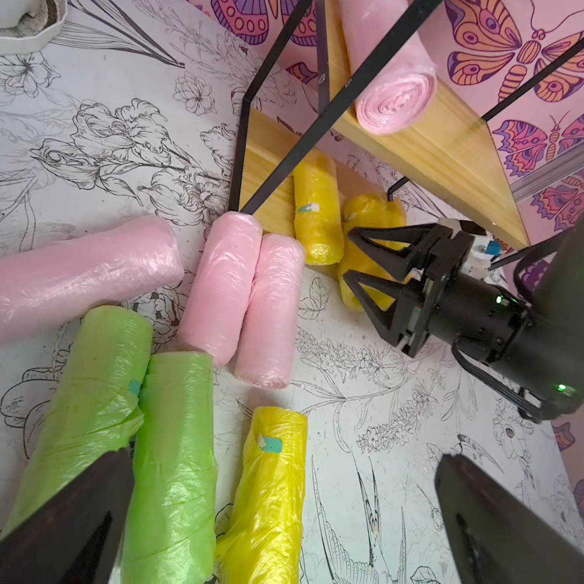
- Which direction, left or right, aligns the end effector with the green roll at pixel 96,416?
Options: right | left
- left
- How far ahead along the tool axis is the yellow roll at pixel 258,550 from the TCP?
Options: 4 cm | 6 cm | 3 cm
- 6 cm
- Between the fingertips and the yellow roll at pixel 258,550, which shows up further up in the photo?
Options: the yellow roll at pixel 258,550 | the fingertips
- the fingertips
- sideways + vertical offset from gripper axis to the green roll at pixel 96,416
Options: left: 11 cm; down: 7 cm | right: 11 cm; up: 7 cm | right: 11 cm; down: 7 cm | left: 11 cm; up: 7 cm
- left: 11 cm; down: 7 cm
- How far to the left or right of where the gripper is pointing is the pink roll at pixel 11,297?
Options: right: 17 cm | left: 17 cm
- left: 17 cm
